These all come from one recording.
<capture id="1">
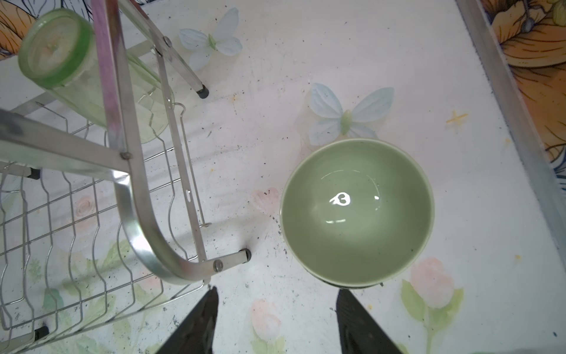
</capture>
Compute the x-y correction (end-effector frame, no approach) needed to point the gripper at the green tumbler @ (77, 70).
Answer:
left by 14.8 cm, up by 9.4 cm
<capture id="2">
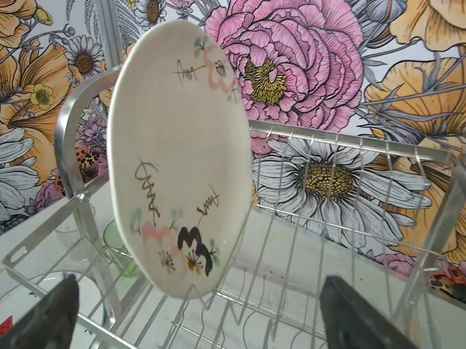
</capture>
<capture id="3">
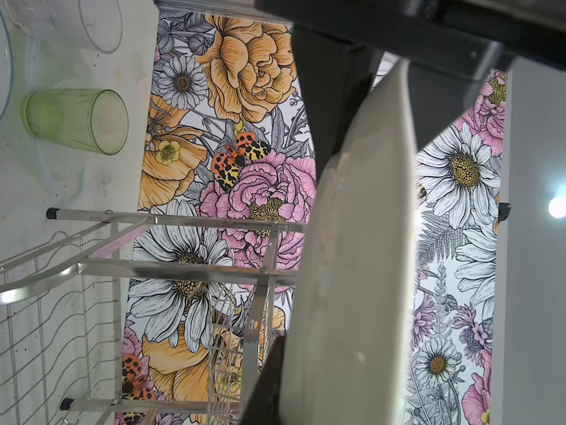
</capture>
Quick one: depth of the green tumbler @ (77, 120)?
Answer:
34.6 cm
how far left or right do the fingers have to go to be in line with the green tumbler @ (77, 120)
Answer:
left by 28.2 cm
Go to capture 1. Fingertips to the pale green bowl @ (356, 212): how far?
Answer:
13.1 cm
